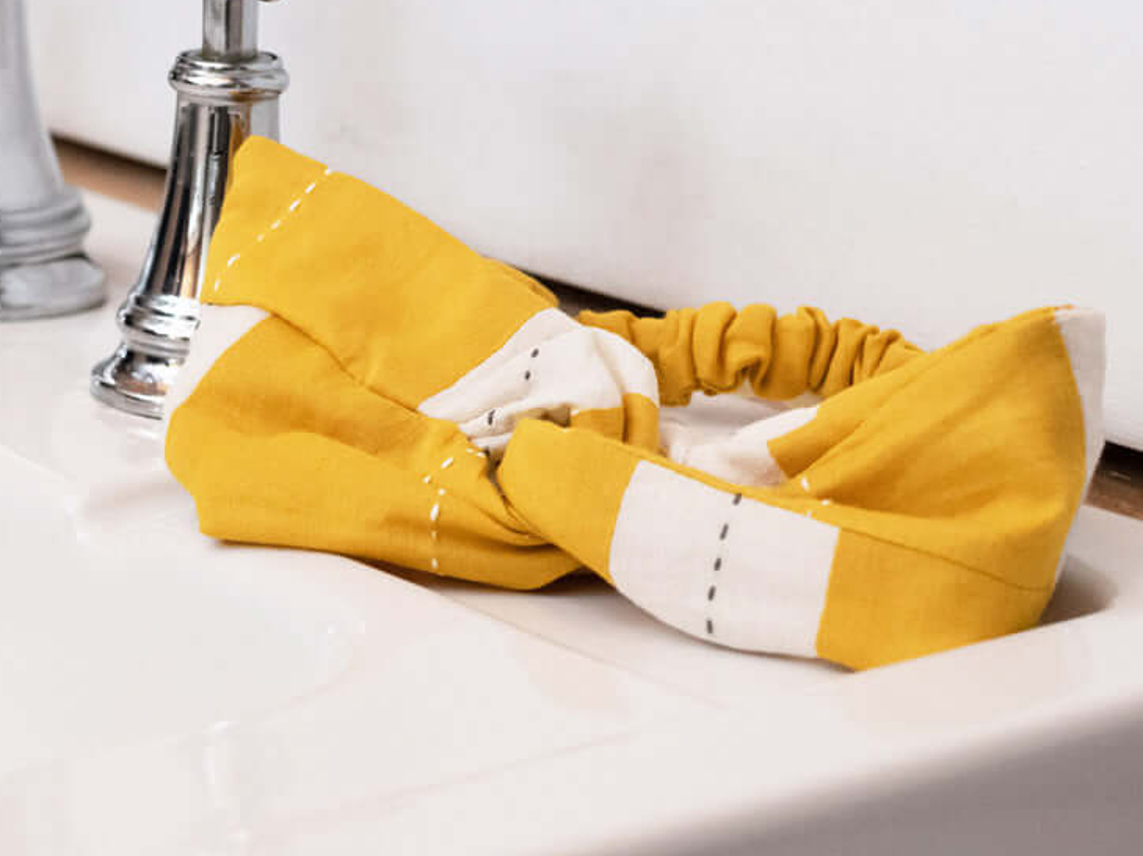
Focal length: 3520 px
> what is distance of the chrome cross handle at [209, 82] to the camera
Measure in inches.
29.7 in
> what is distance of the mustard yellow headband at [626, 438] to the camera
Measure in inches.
26.5 in
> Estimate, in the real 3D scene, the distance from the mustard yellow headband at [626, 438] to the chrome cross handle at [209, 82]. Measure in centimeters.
13.4 cm
